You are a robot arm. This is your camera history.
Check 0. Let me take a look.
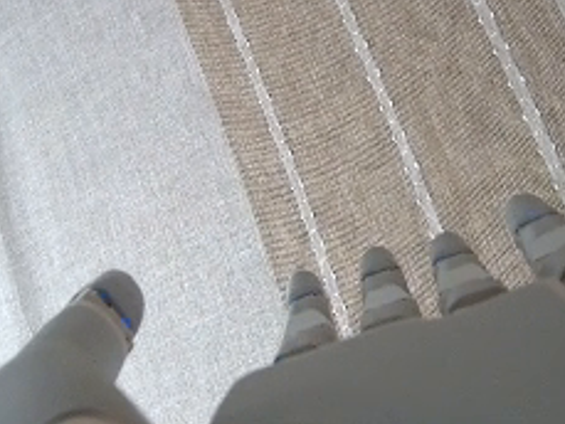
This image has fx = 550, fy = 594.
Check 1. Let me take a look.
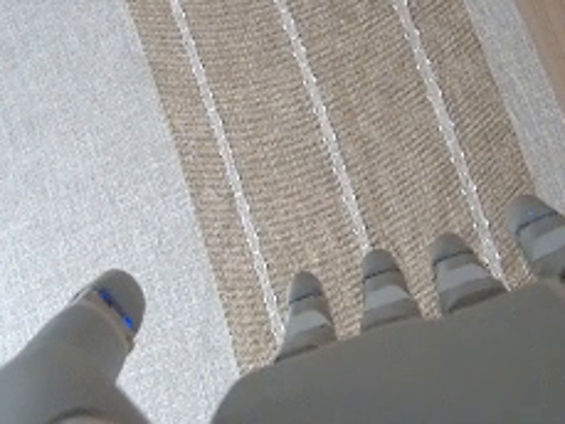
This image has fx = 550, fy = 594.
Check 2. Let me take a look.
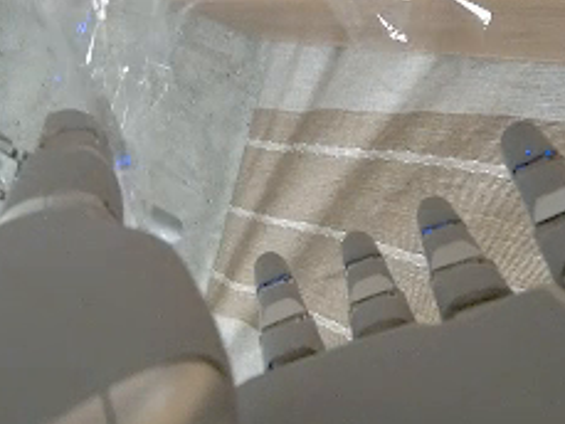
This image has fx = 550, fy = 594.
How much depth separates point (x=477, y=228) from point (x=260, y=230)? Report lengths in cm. 25.1 centimetres
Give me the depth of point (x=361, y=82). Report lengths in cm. 70.7 centimetres
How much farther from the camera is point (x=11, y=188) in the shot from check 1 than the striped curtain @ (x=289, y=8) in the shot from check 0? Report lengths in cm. 8.8 centimetres
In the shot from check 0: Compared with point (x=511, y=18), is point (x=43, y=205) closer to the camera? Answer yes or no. no
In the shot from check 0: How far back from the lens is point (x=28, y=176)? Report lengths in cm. 63.5 centimetres
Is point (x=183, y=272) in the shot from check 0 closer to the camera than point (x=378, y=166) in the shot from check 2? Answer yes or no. yes
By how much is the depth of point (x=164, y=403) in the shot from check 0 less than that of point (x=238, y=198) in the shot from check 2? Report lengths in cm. 30.8 centimetres
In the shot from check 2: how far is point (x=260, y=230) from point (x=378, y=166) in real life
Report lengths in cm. 22.2 centimetres
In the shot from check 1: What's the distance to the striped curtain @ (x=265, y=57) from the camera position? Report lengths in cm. 54.4 centimetres
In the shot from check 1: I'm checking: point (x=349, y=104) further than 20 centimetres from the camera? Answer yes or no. yes
